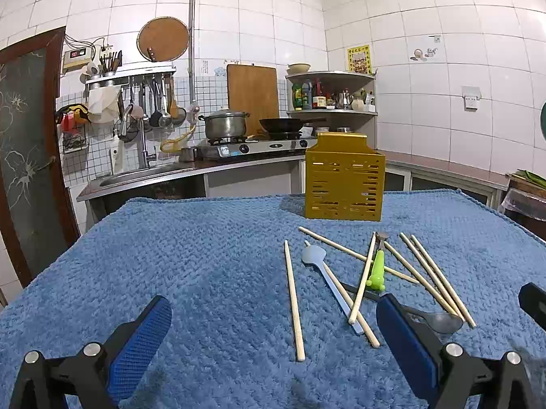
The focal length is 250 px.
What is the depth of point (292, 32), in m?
1.702
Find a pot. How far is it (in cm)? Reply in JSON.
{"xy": [223, 123], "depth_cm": 129.1}
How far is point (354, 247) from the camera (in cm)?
36.1
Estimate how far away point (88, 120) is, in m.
1.043
